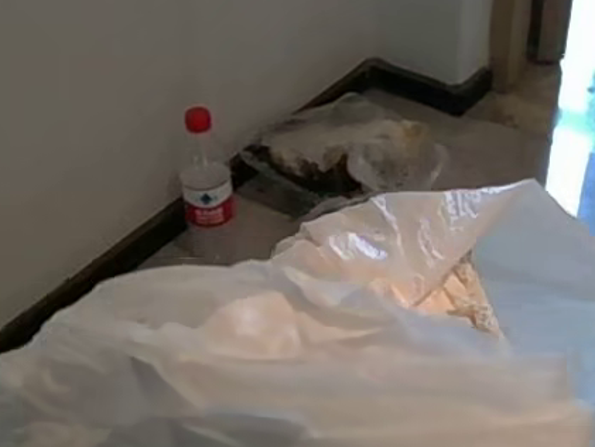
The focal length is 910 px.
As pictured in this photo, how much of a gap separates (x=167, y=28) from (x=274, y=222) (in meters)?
0.31

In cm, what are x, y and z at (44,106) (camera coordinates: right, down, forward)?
(-28.6, -13.0, 104.3)

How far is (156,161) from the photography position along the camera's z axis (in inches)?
48.37

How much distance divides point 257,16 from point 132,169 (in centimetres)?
28.7

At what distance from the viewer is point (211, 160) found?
116.4 cm

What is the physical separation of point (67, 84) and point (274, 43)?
15.10 inches

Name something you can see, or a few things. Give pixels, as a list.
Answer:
- trash bag [311,419]

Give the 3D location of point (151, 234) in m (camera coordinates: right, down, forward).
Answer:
(-0.201, 0.017, 1.259)

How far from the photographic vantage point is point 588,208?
4.247ft

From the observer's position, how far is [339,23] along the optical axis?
1.47 m

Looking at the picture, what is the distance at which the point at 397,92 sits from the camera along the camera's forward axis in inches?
61.77

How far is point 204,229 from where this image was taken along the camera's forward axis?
121.3cm

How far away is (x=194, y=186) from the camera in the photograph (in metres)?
1.17

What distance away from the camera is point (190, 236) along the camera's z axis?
4.234 ft

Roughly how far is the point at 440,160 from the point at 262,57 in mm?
296
